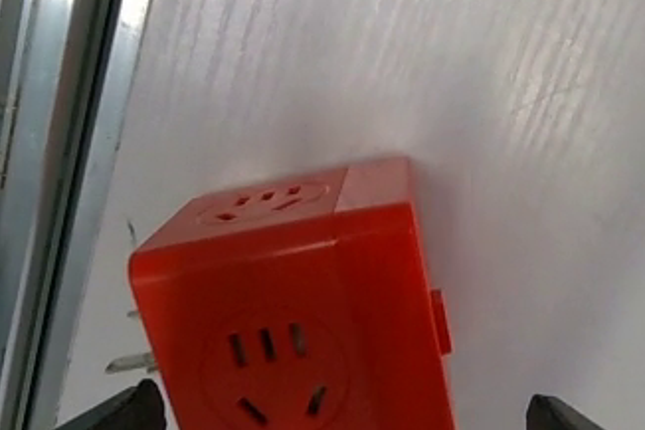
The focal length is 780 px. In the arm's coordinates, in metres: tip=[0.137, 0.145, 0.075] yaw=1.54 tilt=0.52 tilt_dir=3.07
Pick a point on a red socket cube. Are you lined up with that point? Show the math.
Red socket cube: pixel (307, 341)
Where the gripper would land: (343, 385)
Gap right in the picture ~ -0.006 m
Gap up in the picture ~ 0.010 m
Picture right, in the arm's axes = (cos(yaw), sin(yaw)) = (cos(1.54), sin(1.54)) = (0.031, 1.000)
Picture up, in the arm's axes = (-sin(yaw), cos(yaw)) = (-1.000, 0.031)
Move = gap right * picture right + gap up * picture up = -0.006 * (0.031, 1.000) + 0.010 * (-1.000, 0.031) = (-0.010, -0.006) m
New position = tip + move = (0.137, 0.145) + (-0.010, -0.006) = (0.127, 0.139) m
Length of the move = sqrt((-0.010)**2 + (-0.006)**2) = 0.012 m
Lined up (within 0.02 m)? 0.012 < 0.02, so yes
